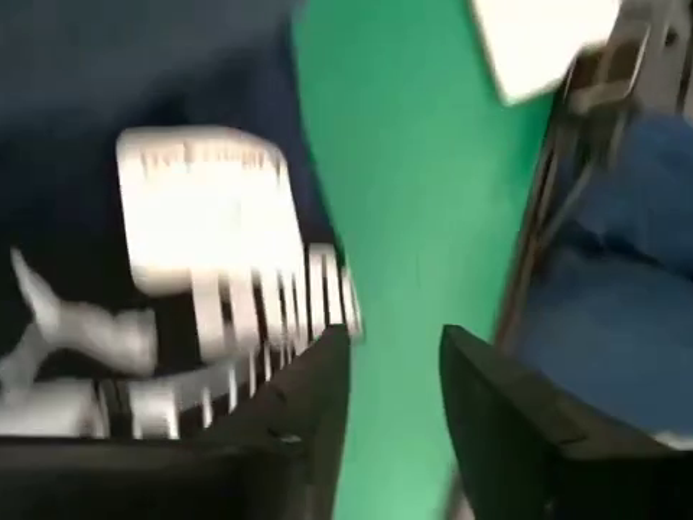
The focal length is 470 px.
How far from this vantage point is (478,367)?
0.081 metres

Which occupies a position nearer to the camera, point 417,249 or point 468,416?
point 468,416

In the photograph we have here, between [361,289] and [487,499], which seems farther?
[361,289]

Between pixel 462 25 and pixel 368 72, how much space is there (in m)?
0.076

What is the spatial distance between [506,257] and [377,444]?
134mm

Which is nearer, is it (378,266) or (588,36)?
(378,266)

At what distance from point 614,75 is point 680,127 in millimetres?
382

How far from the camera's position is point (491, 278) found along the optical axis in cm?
27.9

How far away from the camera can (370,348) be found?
0.233 meters

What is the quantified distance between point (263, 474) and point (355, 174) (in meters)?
0.196

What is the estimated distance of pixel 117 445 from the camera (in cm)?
3.5

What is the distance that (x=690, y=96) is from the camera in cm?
210.5

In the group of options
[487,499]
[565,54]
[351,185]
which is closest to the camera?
[487,499]

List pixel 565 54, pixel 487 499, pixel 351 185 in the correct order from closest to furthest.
1. pixel 487 499
2. pixel 351 185
3. pixel 565 54

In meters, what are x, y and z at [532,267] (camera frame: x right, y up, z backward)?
(0.118, -0.005, -0.299)

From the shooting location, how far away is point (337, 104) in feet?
0.728

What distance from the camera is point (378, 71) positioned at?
23.5cm

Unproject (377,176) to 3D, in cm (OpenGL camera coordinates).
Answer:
(1.5, 4.1, -23.4)

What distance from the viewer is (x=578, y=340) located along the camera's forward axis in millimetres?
486

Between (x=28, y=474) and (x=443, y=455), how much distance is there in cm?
25.6

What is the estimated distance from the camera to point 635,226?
0.545 meters

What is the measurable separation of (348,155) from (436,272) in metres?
0.081

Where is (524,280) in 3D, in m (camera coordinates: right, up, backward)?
(0.112, -0.013, -0.295)
